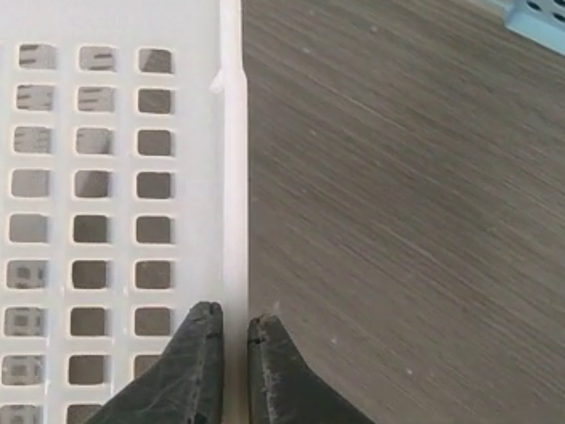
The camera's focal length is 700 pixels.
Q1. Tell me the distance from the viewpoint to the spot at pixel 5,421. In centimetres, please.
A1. 14.9 cm

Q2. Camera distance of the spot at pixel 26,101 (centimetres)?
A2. 16.0 cm

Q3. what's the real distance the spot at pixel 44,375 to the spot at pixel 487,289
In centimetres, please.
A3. 26.3 cm

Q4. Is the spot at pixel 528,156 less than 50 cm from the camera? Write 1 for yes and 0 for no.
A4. 1

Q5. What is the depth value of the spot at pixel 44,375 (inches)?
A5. 5.9 in

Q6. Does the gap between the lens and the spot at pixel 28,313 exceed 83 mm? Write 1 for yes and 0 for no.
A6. 1

